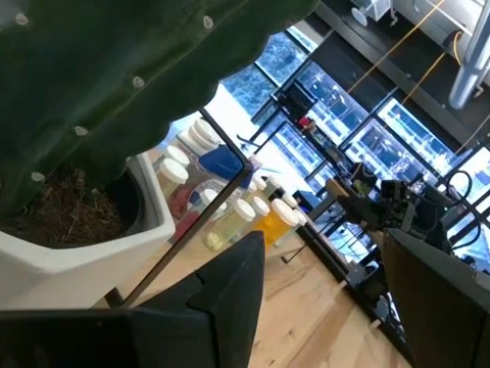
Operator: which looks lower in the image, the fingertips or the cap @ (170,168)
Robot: The fingertips are lower in the image.
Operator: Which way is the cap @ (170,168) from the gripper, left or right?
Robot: Pretty sure it's left.
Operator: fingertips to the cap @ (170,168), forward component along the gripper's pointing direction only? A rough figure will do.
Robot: 0.18 m more.
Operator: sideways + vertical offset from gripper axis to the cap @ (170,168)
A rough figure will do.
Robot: It's 0.12 m to the left and 0.03 m down.
